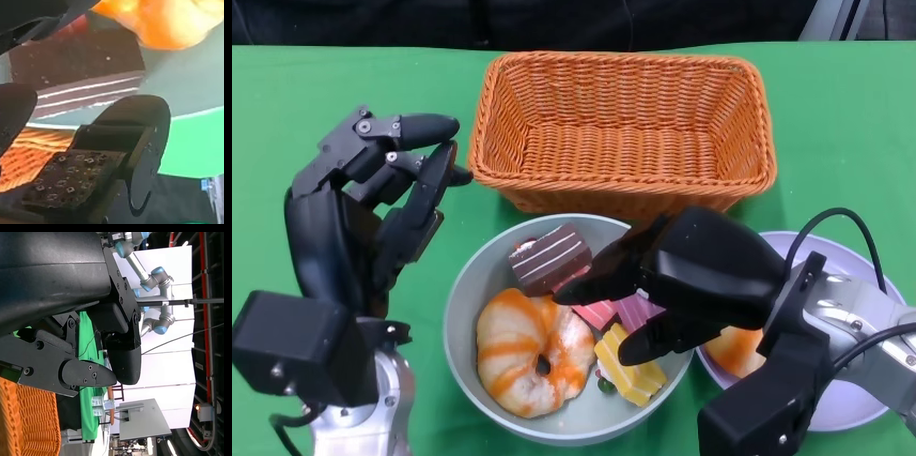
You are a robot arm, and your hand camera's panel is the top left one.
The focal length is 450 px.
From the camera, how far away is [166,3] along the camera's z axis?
0.213 m

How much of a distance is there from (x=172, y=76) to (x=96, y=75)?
5.9 cm

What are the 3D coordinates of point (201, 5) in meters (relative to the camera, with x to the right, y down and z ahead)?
(0.041, -0.050, 0.212)

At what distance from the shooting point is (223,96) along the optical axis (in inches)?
9.85

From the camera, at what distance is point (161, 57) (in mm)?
260

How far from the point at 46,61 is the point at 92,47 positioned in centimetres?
2.4

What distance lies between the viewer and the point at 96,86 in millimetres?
224

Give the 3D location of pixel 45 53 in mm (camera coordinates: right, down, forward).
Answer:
(-33, -29, 218)

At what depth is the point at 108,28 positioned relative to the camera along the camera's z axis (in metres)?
0.230

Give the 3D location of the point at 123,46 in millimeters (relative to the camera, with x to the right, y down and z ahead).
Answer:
(5, -33, 227)

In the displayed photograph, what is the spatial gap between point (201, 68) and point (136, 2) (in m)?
0.061

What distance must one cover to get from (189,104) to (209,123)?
1.080 ft

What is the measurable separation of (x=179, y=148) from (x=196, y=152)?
0.119ft

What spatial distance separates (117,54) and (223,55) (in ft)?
0.209

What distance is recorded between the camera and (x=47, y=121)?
9.51 inches

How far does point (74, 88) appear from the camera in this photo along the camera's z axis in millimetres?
220

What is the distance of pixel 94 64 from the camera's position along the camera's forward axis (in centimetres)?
22.0

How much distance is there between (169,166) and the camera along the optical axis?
762 mm
